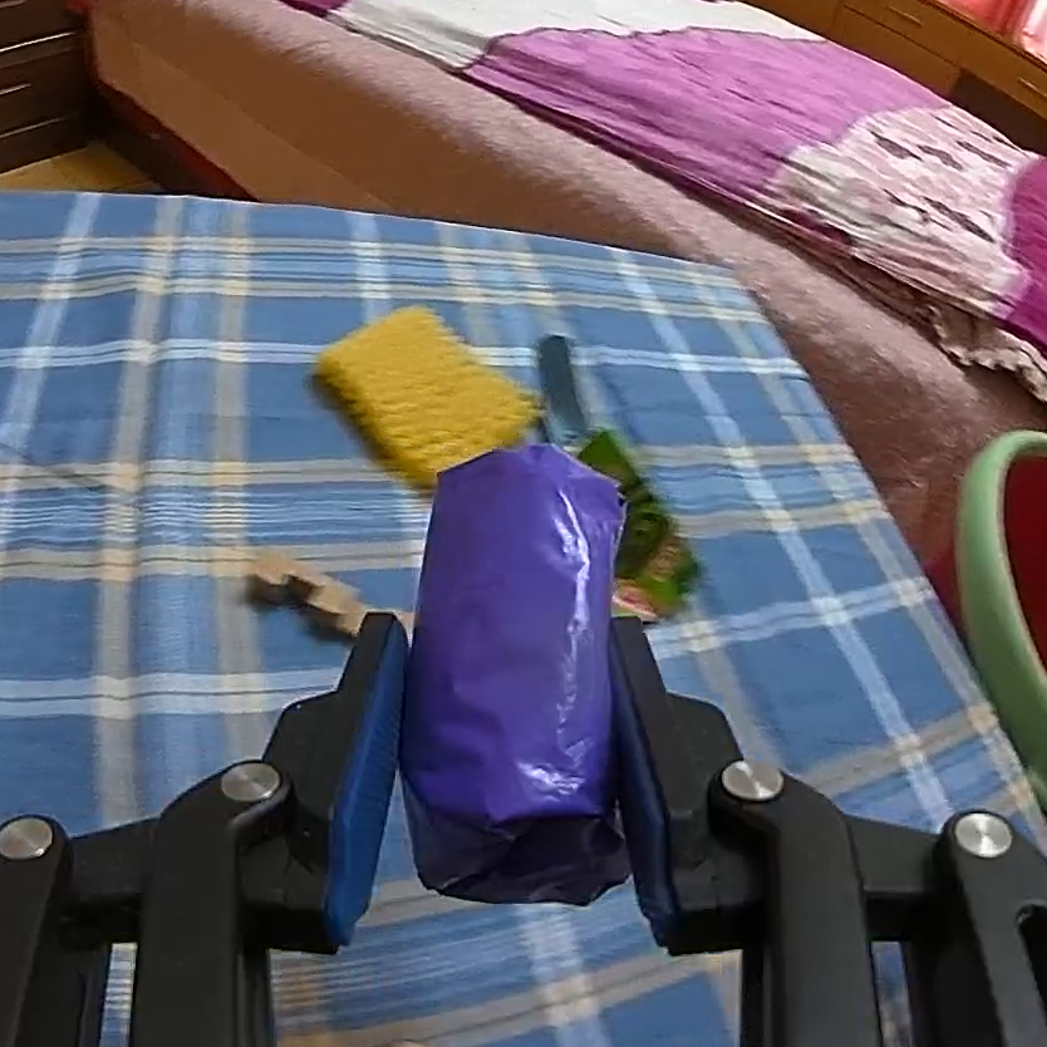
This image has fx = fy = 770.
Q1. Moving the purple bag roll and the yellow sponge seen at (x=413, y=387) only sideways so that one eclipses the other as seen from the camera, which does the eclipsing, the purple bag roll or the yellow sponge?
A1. the purple bag roll

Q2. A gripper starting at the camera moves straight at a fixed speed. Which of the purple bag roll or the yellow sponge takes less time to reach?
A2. the purple bag roll

